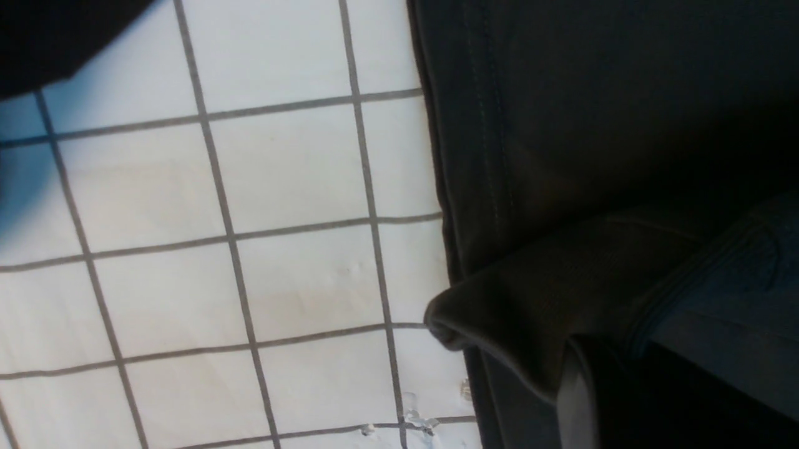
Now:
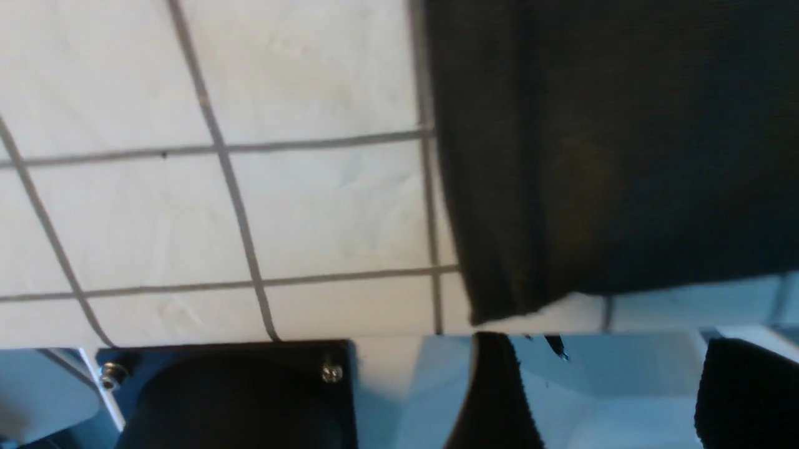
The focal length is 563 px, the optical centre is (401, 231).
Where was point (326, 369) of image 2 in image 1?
out of view
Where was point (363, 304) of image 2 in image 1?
out of view
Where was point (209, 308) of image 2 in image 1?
out of view
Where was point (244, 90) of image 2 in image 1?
out of view
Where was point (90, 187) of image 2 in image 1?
out of view
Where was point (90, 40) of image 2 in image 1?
out of view
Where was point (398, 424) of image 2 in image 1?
out of view
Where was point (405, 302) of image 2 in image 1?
out of view
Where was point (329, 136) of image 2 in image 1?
out of view
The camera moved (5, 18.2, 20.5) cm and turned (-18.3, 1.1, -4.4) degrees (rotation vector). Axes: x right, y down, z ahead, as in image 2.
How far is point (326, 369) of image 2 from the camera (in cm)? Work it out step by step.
Match in image 1: out of view, so can't triangulate
Estimated depth ~ 18.2 cm
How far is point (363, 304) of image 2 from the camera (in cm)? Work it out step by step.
Match in image 1: out of view, so can't triangulate
Estimated depth ~ 16.6 cm
